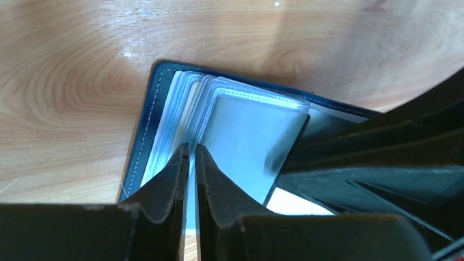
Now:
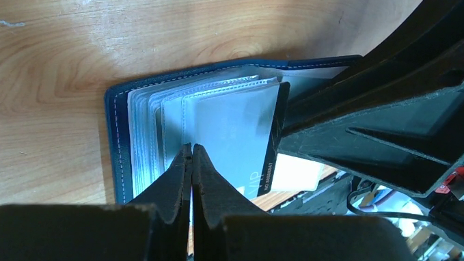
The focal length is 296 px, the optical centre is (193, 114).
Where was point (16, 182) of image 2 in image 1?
[112, 148]
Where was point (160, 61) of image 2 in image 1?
[242, 58]
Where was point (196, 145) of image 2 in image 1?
moved
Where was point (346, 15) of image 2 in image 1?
[395, 38]
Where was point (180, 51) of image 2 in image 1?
[258, 52]
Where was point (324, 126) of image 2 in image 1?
moved
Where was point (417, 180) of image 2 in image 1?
moved
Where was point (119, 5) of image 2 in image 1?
[222, 7]
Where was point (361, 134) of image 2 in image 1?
moved
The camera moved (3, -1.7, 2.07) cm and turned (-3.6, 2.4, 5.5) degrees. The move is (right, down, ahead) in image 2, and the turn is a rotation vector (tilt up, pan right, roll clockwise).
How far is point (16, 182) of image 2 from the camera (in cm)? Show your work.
In image 1: (112, 148)
Lens distortion: small
Without the rotation = (112, 148) rotated by (3.6, -2.4, -5.5) degrees = (102, 138)
Disparity in x = 102 - 16 = 86 px
Pixels from centre = 102 - 193 = -91 px
Depth = (focal length · move right - pixels from centre · move ahead) / disparity = (296 · 3 - (-91) · 2.07) / 86 = (888 - (-188.37)) / 86 = 1076.37 / 86 = 12.5 cm
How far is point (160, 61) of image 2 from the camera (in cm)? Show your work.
In image 1: (242, 58)
Lens distortion: small
Without the rotation = (242, 58) rotated by (3.6, -2.4, -5.5) degrees = (223, 35)
Disparity in x = 223 - 160 = 63 px
Pixels from centre = 223 - 193 = 30 px
Depth = (focal length · move right - pixels from centre · move ahead) / disparity = (296 · 3 - 30 · 2.07) / 63 = (888 - 62.1) / 63 = 825.9 / 63 = 13.1 cm
